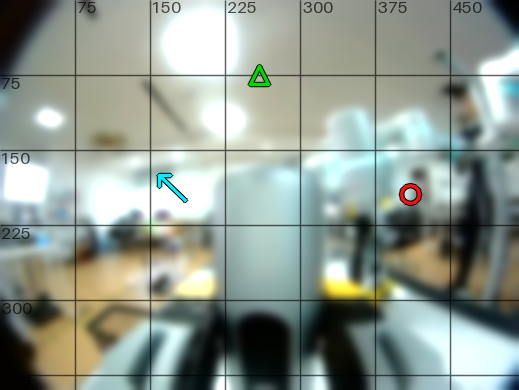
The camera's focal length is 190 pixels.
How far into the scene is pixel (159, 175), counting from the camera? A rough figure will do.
4.9 meters.
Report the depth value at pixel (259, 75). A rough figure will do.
2.1 meters.
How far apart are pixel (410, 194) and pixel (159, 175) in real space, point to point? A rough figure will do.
7.1 meters.
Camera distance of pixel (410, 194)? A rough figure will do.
3.9 meters.
